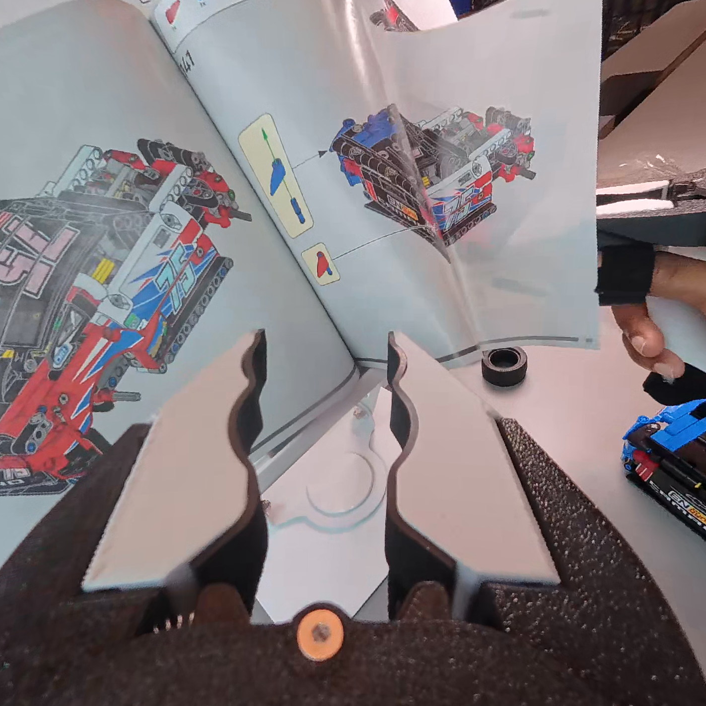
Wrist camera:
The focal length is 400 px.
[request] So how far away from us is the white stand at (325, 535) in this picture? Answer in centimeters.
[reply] 33.3 cm
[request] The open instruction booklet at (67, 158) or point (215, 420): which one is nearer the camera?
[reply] point (215, 420)
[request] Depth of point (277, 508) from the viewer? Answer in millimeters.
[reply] 359 mm
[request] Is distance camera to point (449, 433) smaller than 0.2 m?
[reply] yes
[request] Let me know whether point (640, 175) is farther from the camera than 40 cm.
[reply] yes
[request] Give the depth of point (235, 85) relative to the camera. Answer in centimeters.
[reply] 18.7 cm
